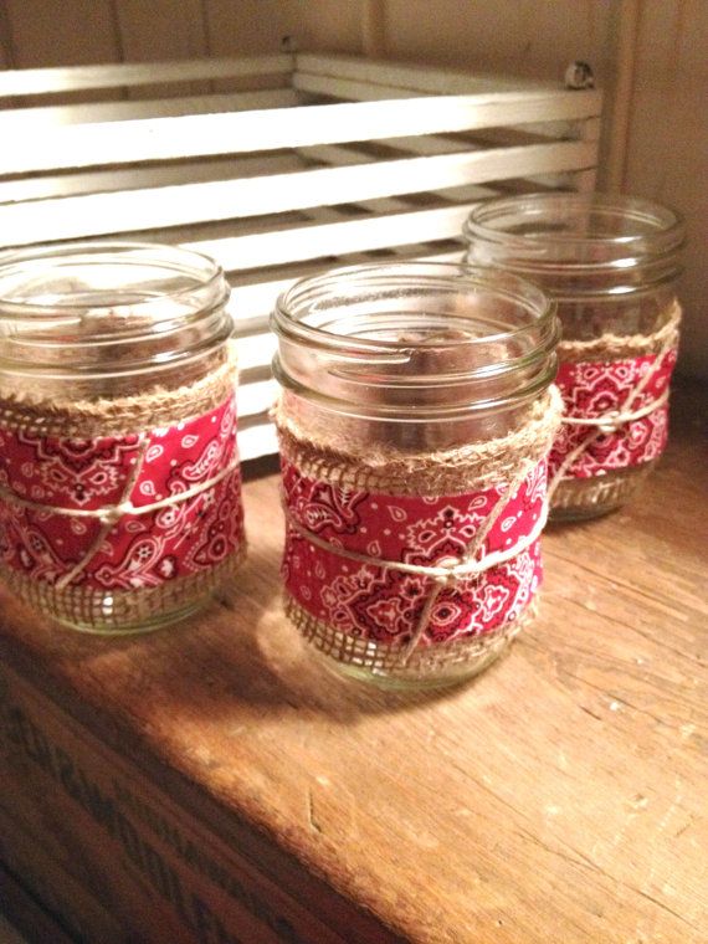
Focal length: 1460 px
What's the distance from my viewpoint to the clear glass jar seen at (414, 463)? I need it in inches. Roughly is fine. 17 in
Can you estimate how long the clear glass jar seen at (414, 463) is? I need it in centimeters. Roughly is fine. 13 cm
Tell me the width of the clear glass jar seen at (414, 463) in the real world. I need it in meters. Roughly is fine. 0.08 m
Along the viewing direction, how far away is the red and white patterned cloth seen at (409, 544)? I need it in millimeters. 432 mm
